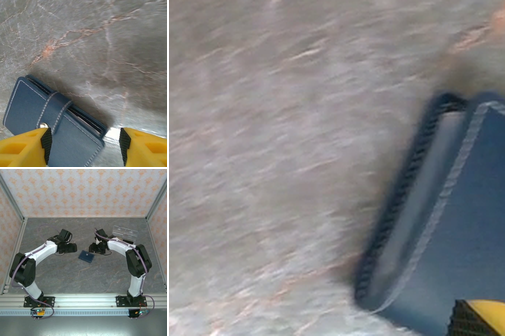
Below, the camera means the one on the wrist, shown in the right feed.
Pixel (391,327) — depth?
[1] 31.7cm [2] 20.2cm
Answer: [2]
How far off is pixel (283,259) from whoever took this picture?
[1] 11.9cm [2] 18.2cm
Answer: [2]
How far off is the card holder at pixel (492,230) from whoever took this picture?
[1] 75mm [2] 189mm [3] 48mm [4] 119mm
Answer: [2]
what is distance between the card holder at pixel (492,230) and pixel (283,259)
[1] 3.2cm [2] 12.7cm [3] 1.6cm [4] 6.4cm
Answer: [4]
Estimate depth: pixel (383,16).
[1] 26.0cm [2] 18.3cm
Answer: [2]
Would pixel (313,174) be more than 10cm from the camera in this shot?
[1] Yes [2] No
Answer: [1]
